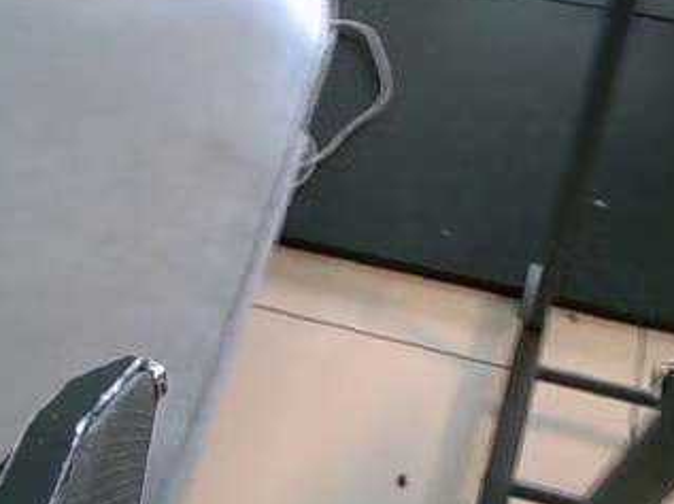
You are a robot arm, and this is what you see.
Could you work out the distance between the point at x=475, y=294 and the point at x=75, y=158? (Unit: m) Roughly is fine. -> 0.46 m.
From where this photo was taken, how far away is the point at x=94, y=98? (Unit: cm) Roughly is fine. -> 54 cm.
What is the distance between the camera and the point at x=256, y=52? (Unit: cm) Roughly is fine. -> 55 cm.
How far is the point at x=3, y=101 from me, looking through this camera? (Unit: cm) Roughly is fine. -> 55 cm.
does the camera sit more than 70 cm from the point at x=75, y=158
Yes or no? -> No.
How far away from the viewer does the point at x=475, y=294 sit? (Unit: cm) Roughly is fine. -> 86 cm.
